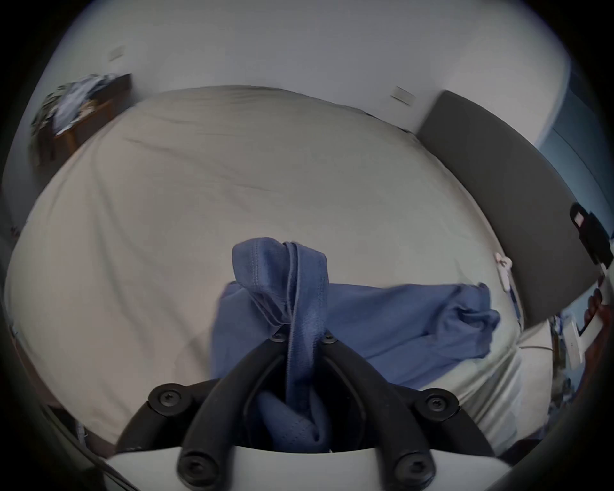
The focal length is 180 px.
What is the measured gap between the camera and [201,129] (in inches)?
15.26

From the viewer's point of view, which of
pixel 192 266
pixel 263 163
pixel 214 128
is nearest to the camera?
pixel 192 266

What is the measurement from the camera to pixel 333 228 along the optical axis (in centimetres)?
29.3

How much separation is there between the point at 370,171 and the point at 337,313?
40.1 cm

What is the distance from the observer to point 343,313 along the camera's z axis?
0.203 m

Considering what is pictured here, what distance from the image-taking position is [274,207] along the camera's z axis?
285mm

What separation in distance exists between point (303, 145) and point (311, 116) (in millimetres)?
325

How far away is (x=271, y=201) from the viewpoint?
29.1 centimetres

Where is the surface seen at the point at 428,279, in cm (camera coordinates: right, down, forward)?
(22.8, 6.2, 29.3)

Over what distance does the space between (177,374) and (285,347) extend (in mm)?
157

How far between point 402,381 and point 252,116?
76.4cm

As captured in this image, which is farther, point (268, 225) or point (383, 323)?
point (268, 225)

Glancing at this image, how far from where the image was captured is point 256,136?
1.358ft

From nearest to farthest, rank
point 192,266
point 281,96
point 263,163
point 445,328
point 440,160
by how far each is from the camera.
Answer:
point 192,266 → point 445,328 → point 263,163 → point 281,96 → point 440,160

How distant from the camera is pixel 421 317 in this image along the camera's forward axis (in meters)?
0.227

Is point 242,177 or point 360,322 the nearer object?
point 360,322

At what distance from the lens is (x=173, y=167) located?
0.280 m

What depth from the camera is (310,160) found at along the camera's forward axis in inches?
15.65

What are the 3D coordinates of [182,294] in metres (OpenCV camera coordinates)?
(-0.146, 0.056, 0.176)

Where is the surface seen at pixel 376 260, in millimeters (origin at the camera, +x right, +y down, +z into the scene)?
(112, 22, 282)

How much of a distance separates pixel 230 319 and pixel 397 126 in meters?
1.544

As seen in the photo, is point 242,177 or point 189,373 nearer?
point 189,373

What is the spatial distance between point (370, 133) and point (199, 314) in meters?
0.893
